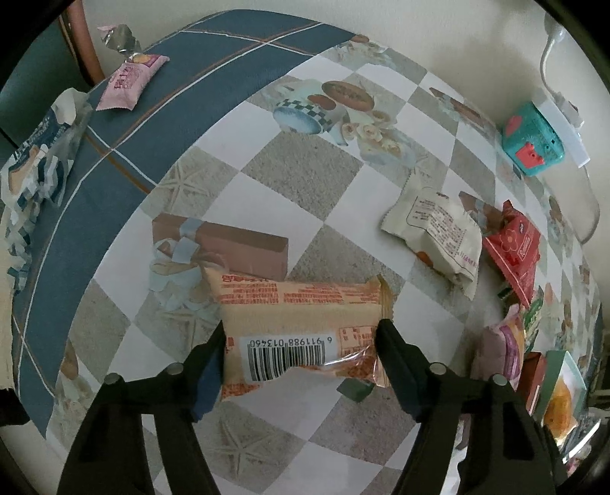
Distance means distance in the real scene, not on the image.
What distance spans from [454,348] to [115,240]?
252mm

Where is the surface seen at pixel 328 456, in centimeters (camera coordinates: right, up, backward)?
(1.6, -12.4, -11.1)

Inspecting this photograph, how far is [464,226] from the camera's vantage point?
0.453ft

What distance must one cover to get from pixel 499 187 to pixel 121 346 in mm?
368

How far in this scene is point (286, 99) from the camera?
0.166 m

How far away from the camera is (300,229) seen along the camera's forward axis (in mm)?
141

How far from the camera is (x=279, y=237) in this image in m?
0.138

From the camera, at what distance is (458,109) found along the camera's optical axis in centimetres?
20.6

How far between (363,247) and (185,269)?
0.360 feet

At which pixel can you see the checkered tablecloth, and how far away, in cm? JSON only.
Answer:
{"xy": [305, 183], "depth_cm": 14.8}

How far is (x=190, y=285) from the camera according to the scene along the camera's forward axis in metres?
0.125

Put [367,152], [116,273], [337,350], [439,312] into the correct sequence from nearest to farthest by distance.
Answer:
[337,350] → [116,273] → [439,312] → [367,152]

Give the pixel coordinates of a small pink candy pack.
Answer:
[130, 80]

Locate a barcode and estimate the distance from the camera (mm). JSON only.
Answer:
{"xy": [287, 361], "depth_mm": 86}

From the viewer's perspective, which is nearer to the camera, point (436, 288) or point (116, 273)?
point (116, 273)

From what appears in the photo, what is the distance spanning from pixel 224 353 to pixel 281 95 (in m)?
0.200

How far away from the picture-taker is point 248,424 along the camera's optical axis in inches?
4.37

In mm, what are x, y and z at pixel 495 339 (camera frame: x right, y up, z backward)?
(124, -50, -108)

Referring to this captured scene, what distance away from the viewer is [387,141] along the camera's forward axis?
168mm
